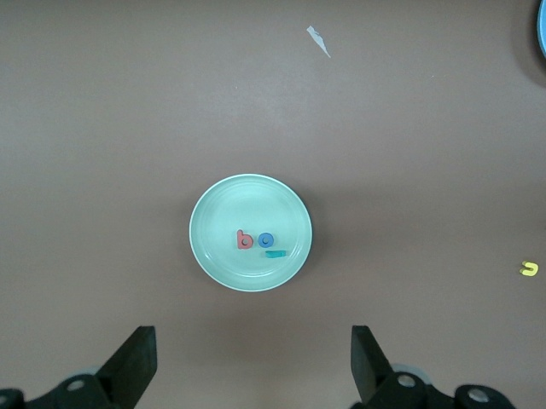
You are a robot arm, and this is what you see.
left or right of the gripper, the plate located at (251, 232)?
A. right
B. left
B.
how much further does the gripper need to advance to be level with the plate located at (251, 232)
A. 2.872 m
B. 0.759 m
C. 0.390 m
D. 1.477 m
C.
